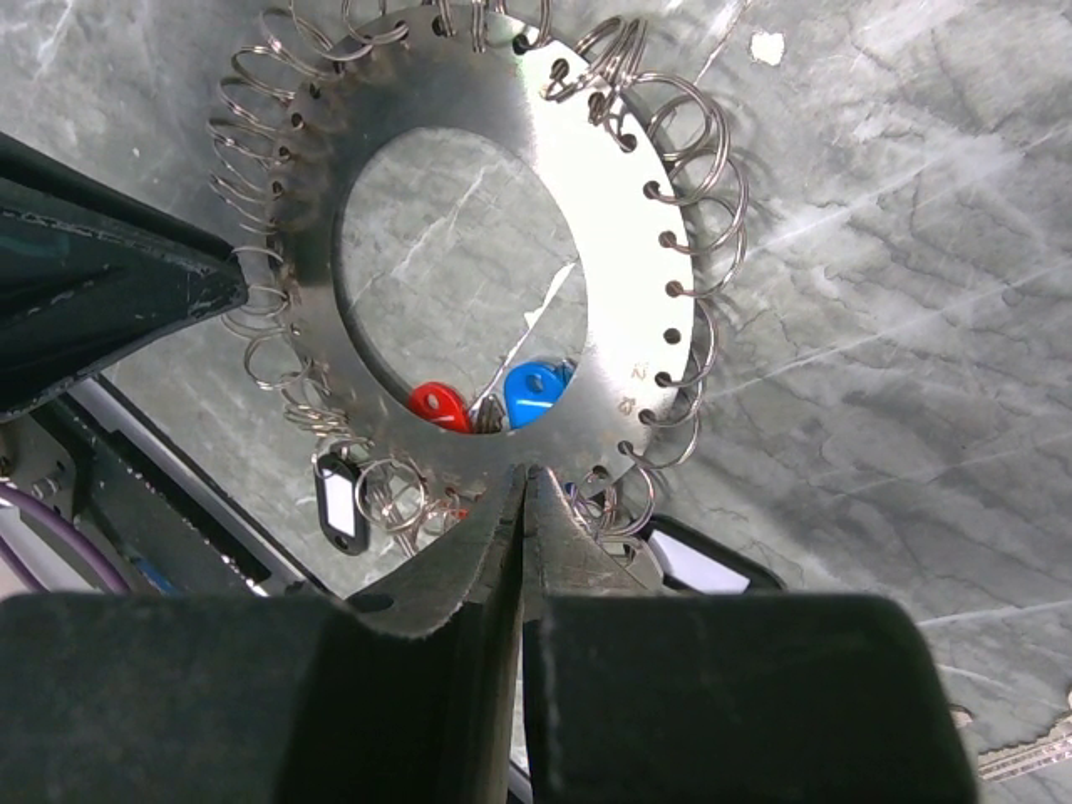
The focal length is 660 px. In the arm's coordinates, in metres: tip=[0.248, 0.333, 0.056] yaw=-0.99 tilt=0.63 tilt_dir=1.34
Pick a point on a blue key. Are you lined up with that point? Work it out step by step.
Blue key: pixel (533, 386)
Spot straight below the gripper: (594, 413)
Gap right in the picture ≈ -0.020 m
Gap up in the picture ≈ 0.004 m
Picture right, in the arm's axes = (cos(yaw), sin(yaw)) = (cos(-0.99), sin(-0.99)) = (0.549, -0.836)
Picture up, in the arm's axes = (-sin(yaw), cos(yaw)) = (0.836, 0.549)
Move = gap right * picture right + gap up * picture up = -0.020 * (0.549, -0.836) + 0.004 * (0.836, 0.549) = (-0.008, 0.019) m
Target = tip + move = (0.248, 0.333) + (-0.008, 0.019) = (0.240, 0.352) m
Distance to move = sqrt((-0.008)^2 + 0.019^2) = 0.021 m
Lined up (within 0.02 m)? 0.021 >= 0.02, so no
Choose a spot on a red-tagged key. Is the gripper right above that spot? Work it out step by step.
Red-tagged key: pixel (438, 402)
Spot straight below the gripper: (594, 413)
Gap right in the picture ≈ -0.055 m
Gap up in the picture ≈ -0.009 m
Picture right, in the arm's axes = (cos(yaw), sin(yaw)) = (cos(-0.99), sin(-0.99)) = (0.549, -0.836)
Picture up, in the arm's axes = (-sin(yaw), cos(yaw)) = (0.836, 0.549)
Move = gap right * picture right + gap up * picture up = -0.055 * (0.549, -0.836) + (-0.009) * (0.836, 0.549) = (-0.038, 0.041) m
Target = tip + move = (0.248, 0.333) + (-0.038, 0.041) = (0.210, 0.374) m
Distance to move = sqrt((-0.038)^2 + 0.041^2) = 0.056 m
Lined up (within 0.02 m)? 0.056 >= 0.02, so no
